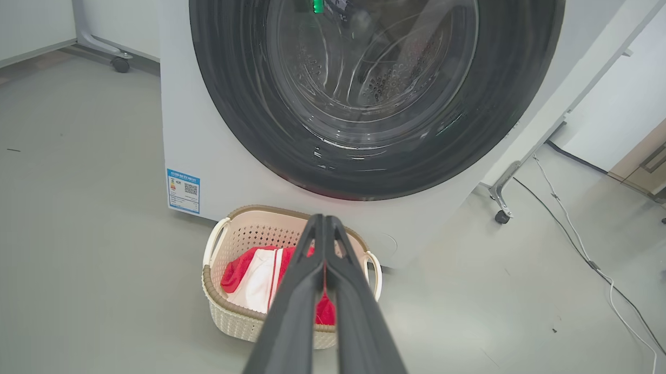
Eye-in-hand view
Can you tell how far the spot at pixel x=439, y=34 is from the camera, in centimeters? 36.4 centimeters.
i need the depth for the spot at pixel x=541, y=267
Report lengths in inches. 38.4 inches.
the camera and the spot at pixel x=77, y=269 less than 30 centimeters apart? No.
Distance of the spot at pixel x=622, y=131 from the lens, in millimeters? 2715 millimeters.
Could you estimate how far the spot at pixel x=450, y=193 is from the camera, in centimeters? 50.1 centimeters.
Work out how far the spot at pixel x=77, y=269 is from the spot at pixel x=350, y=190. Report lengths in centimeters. 48.2 centimeters.
